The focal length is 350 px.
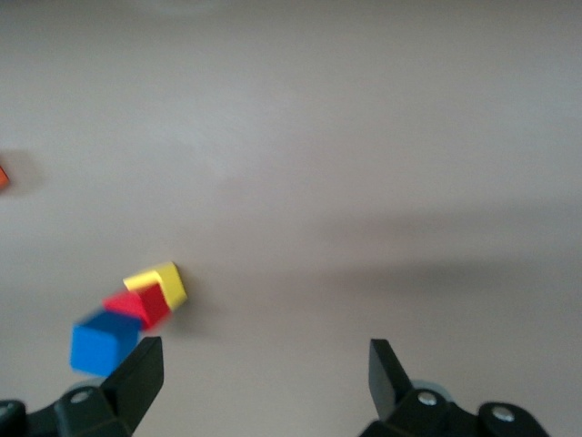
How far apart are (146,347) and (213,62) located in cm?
40.2

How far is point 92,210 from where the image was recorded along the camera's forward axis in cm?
49.5

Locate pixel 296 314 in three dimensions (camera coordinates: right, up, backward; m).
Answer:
(0.004, -0.130, -0.484)

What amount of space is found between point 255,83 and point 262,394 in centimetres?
43.1

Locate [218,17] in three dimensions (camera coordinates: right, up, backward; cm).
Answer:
(-9.4, 25.4, -43.8)

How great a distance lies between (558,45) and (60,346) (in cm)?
78.2

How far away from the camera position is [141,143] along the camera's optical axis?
473 millimetres

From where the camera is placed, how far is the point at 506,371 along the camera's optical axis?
464 millimetres

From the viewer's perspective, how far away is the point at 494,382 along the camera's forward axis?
46.8cm

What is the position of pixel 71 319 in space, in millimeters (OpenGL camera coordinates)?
(-334, -149, -525)

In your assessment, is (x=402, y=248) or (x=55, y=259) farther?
(x=55, y=259)

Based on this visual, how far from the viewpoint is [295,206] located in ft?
1.52

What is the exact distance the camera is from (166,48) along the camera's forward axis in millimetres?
451

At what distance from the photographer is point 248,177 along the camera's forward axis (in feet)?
1.52

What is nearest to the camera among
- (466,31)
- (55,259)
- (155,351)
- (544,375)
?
(155,351)

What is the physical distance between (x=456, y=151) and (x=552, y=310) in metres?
0.24

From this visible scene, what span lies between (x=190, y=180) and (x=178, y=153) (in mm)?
39

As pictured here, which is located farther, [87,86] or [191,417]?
[191,417]

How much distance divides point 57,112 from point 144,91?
13.0 cm

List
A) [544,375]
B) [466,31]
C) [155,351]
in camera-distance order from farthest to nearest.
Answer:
[544,375]
[466,31]
[155,351]

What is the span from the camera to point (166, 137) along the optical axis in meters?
0.47

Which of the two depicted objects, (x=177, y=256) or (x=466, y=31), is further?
(x=177, y=256)

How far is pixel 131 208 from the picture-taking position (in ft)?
1.60
